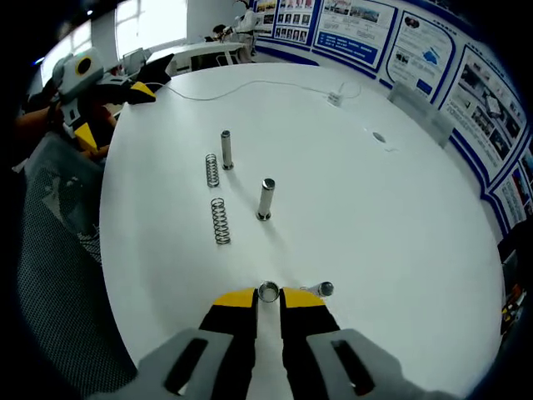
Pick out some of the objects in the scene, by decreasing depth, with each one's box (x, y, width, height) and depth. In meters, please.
- white power adapter: [327, 92, 16, 15], 0.399 m
- metal coil spring: [205, 153, 14, 35], 0.240 m
- white desk: [101, 64, 401, 335], 0.205 m
- metal coil spring: [211, 198, 20, 46], 0.188 m

